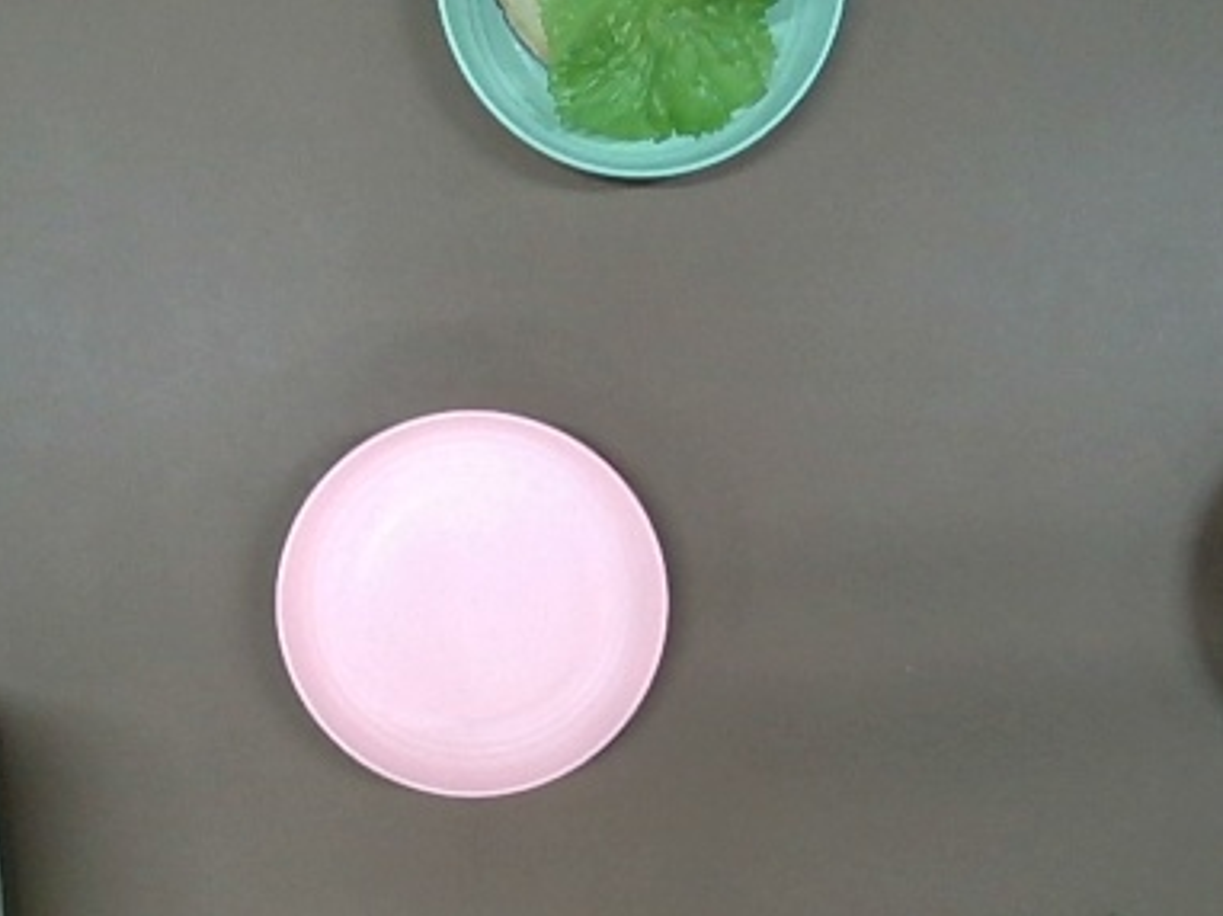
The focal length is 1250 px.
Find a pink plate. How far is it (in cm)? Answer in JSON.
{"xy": [472, 600], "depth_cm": 65.2}
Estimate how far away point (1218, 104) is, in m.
0.62
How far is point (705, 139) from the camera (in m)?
0.62
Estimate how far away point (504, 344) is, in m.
0.64
